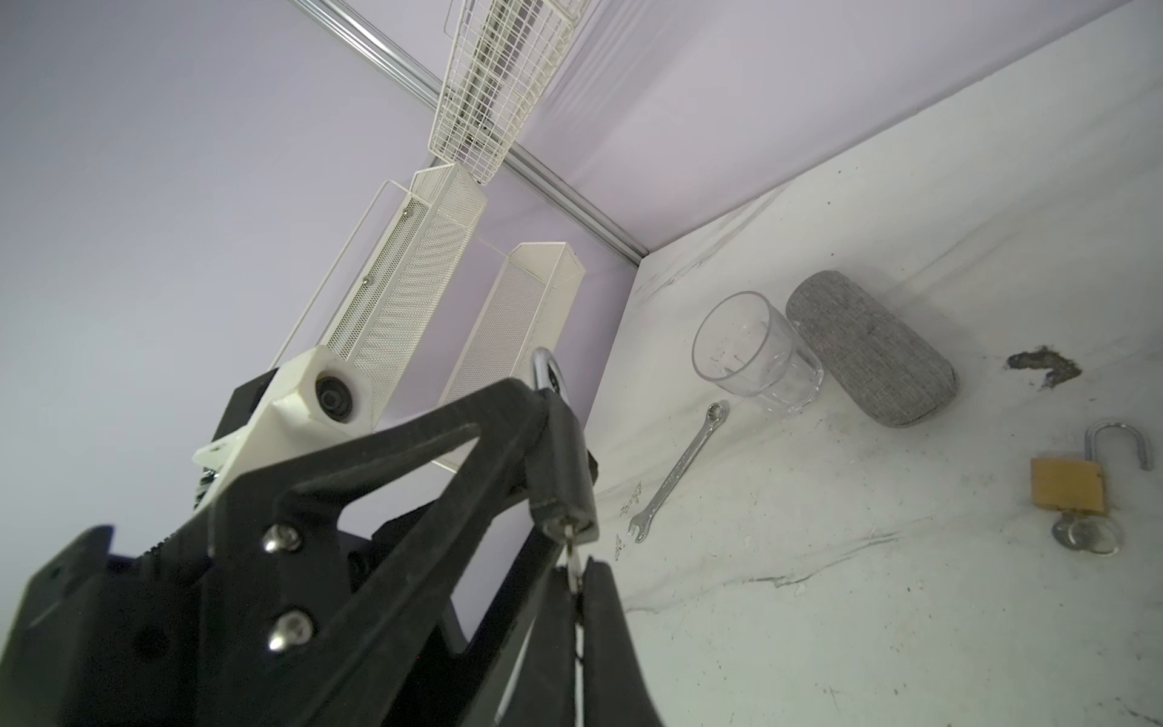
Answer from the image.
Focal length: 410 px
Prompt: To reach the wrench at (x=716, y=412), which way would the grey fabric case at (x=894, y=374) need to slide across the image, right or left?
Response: Left.

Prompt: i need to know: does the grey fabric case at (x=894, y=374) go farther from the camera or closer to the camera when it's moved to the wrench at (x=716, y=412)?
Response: Farther.

